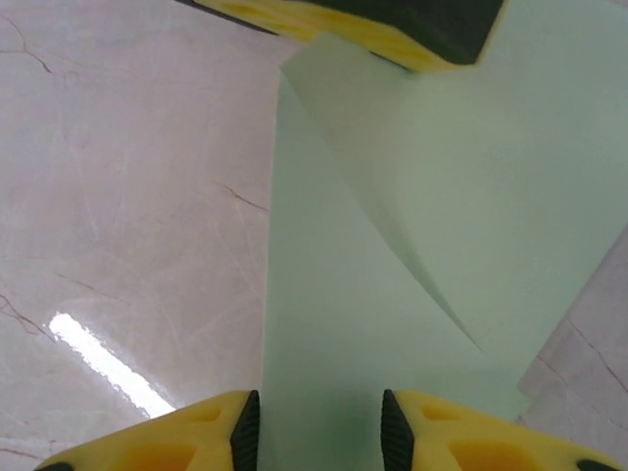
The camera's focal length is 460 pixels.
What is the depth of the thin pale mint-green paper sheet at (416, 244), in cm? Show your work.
True size ≈ 8.6 cm
Edges: (270, 237), (603, 254)
Apparent size = √((603 - 270)² + (254 - 237)²) = 333 px
Distance from the camera = focal length × true size / apparent size = 460 × 8.6 / 333 = 11.9 cm
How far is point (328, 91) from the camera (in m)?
0.13
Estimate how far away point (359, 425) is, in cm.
11.7
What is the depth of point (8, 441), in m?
0.12
